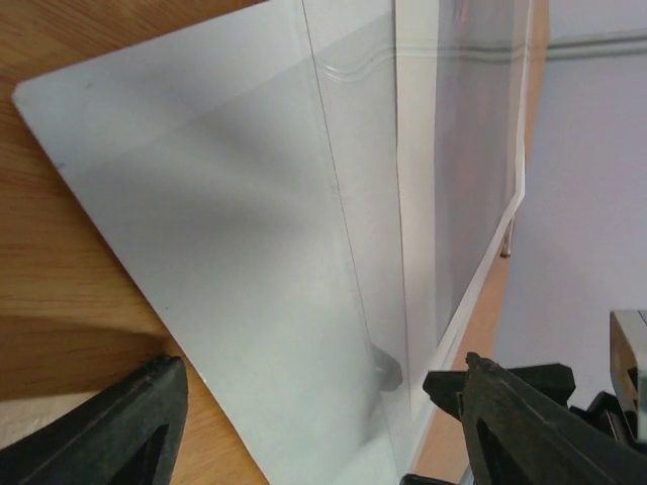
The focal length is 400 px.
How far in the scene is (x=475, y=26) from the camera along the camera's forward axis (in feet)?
0.890

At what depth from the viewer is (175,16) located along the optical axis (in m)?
0.086

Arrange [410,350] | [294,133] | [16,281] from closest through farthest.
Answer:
[16,281], [294,133], [410,350]

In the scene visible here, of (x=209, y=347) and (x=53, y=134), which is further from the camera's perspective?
(x=209, y=347)

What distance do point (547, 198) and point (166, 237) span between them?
71.0 centimetres

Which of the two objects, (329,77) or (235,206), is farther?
(329,77)

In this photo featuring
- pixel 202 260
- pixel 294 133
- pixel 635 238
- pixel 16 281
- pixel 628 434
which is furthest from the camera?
pixel 635 238

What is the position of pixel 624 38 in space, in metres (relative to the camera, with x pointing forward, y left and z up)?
(0.603, -0.467, 0.308)

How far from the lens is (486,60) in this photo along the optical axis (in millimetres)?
312

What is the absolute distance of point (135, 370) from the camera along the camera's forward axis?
8.2 cm

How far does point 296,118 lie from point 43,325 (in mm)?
87

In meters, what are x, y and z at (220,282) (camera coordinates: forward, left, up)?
(0.109, 0.027, -0.012)

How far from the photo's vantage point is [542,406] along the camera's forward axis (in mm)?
67

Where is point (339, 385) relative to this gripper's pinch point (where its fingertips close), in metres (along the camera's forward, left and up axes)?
(0.083, -0.008, -0.032)

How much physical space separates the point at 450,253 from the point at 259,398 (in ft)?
0.703

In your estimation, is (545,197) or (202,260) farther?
(545,197)

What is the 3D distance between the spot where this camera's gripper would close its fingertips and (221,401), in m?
0.038

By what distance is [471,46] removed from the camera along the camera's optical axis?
0.883ft

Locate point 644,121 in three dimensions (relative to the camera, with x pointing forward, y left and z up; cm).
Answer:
(60.5, -50.0, 18.2)

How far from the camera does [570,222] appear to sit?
2.104 feet

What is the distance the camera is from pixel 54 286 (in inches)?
2.89

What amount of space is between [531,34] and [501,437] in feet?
1.787

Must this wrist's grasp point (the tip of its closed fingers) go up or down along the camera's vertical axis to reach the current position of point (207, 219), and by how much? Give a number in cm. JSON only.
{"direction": "up", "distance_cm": 3.9}

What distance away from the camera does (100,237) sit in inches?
3.12

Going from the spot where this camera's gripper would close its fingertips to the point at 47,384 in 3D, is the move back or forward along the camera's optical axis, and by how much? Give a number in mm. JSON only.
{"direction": "back", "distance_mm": 21}

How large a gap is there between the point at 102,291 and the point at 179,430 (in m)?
0.041

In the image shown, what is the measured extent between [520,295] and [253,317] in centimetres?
65.9
